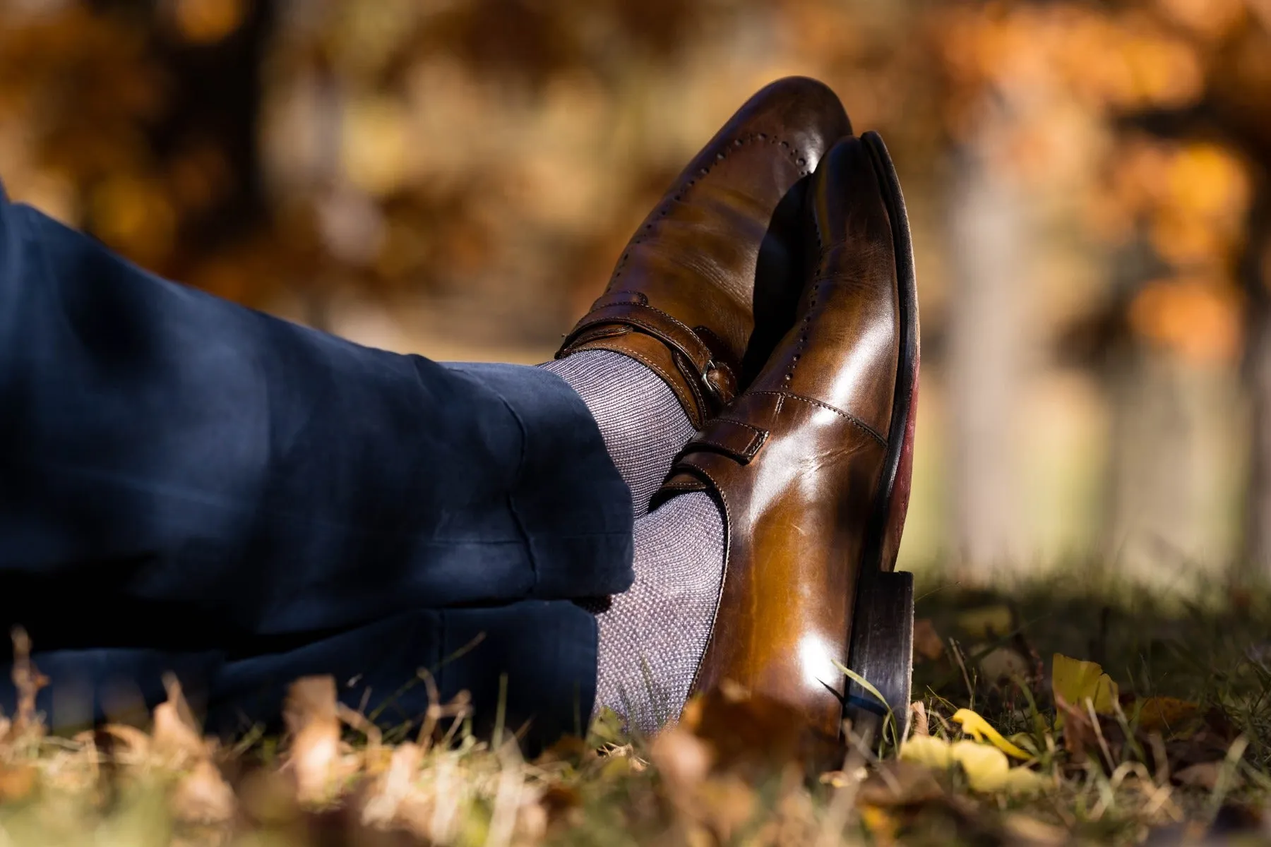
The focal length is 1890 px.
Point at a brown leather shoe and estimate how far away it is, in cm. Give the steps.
Position in the image: (818, 448)
Endpoints: (772, 697), (878, 139)
Apparent span = sqrt((878 - 772)^2 + (697 - 139)^2) = 568 px
Real span: about 27.0 cm
Distance = focal length * real span / apparent span = 1890 * 27.0 / 568 = 89.8 cm
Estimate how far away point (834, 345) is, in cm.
92.2
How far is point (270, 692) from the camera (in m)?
0.765
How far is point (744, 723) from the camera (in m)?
0.741
